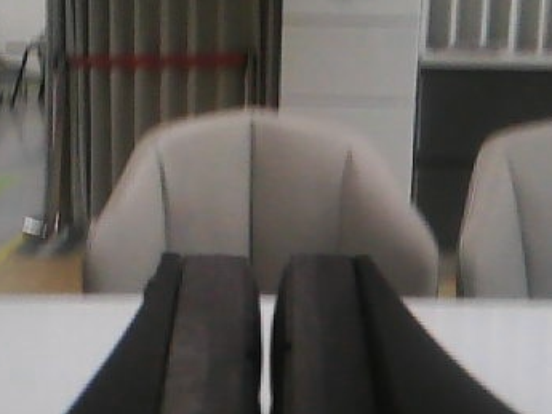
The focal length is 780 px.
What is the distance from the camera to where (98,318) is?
81.7cm

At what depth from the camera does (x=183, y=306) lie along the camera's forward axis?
100 millimetres

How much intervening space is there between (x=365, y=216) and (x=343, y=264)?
100.8 centimetres

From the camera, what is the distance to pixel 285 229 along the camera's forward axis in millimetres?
1155

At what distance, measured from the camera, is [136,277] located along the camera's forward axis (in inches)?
41.57

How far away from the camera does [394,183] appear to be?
1.132 metres

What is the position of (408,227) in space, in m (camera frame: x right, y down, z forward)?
(0.182, 0.028, 1.085)

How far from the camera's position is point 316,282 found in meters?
0.108

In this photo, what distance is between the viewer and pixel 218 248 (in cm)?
114.4

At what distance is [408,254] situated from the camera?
1077mm

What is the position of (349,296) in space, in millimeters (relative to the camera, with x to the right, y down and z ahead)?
(10, 12, 106)

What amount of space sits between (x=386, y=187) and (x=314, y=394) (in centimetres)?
104.1

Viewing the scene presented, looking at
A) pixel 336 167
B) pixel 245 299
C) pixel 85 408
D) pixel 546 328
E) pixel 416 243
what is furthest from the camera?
pixel 336 167

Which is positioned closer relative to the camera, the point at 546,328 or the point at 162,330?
the point at 162,330

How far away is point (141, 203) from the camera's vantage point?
1.078 meters

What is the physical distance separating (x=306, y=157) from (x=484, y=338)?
44.4 cm

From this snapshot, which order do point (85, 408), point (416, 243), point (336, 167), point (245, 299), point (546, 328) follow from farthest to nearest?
point (336, 167), point (416, 243), point (546, 328), point (245, 299), point (85, 408)

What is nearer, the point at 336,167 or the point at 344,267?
the point at 344,267

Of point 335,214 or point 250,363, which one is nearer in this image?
point 250,363

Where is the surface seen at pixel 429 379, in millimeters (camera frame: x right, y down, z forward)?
(16, 17, 83)

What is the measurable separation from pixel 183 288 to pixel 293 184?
1.055m

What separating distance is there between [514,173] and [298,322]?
1130 millimetres

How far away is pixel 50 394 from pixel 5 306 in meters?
0.216
